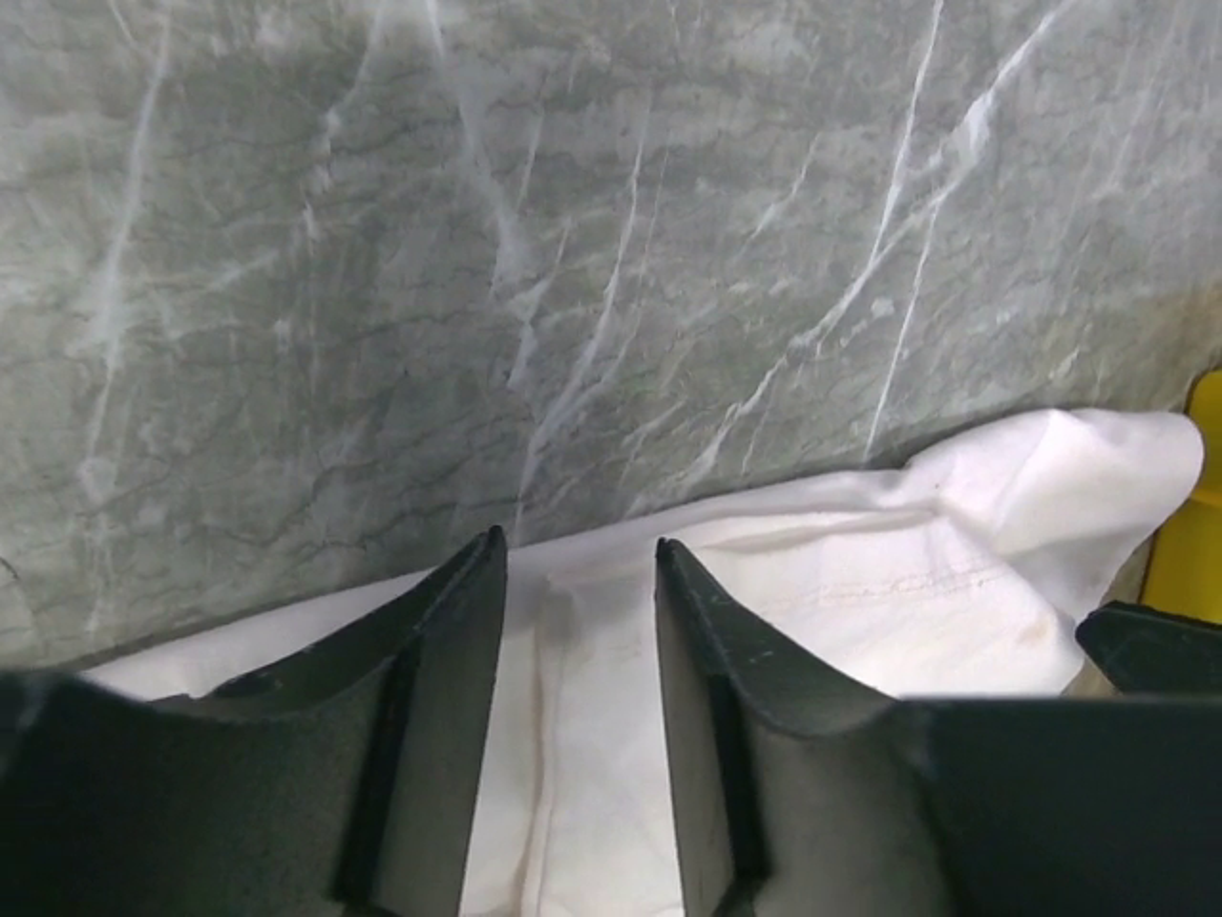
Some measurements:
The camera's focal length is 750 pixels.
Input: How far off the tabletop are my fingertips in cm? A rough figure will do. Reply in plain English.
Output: The tool tip's height over the tabletop is 2 cm.
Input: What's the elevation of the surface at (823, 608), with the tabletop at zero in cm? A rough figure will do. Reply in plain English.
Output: Relative to the tabletop, the height of the surface at (823, 608) is 2 cm.
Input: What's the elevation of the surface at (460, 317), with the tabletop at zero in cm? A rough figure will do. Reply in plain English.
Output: The surface at (460, 317) is 0 cm above the tabletop.
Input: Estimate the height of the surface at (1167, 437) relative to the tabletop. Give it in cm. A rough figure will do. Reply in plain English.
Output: Relative to the tabletop, the height of the surface at (1167, 437) is 3 cm.
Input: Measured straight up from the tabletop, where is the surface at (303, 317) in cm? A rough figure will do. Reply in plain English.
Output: Relative to the tabletop, the height of the surface at (303, 317) is 0 cm.
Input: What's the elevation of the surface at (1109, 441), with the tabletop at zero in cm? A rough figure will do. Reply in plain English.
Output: Measured up from the tabletop, the surface at (1109, 441) is at 2 cm.
